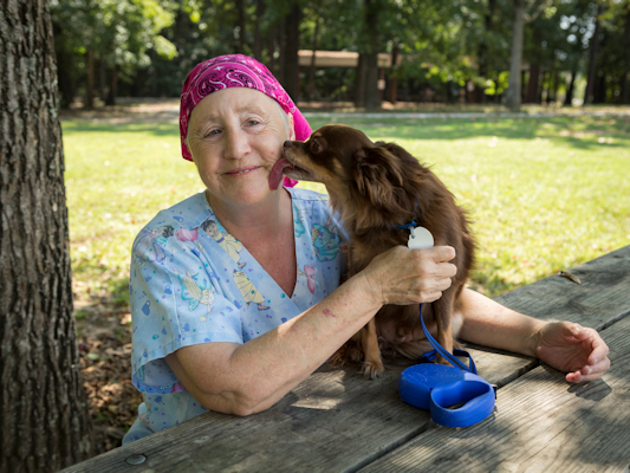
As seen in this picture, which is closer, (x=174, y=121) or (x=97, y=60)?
(x=174, y=121)

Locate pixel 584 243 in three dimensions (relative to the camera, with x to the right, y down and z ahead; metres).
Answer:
(3.12, 0.08, 6.51)

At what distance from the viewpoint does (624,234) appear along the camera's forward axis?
22.3 ft

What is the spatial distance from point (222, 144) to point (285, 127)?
0.34 meters

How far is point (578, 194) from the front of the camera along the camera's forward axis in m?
8.84

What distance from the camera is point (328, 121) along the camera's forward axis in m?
19.0

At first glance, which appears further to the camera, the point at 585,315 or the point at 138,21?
the point at 138,21

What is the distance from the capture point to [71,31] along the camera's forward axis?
2413 cm

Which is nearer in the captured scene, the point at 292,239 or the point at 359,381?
the point at 359,381

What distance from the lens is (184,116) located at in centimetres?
219

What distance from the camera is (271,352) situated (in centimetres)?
169

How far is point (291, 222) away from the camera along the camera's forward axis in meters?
2.38

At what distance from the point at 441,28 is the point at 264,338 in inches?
1020

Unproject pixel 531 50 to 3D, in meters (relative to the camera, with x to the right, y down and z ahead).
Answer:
(14.93, -12.85, 38.93)

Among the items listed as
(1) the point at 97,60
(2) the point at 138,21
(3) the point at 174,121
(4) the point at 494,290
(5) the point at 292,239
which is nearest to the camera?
(5) the point at 292,239

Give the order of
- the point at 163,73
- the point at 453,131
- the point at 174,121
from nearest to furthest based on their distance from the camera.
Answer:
1. the point at 453,131
2. the point at 174,121
3. the point at 163,73

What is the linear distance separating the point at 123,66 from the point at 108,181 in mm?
31866

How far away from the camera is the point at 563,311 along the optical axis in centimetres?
249

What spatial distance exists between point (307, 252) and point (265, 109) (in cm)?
58

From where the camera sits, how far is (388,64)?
3267cm

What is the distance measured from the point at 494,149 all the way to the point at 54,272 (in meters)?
12.0

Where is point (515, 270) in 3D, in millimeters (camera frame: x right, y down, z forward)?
(2049, 343, 5753)

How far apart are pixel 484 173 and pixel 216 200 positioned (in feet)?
29.5
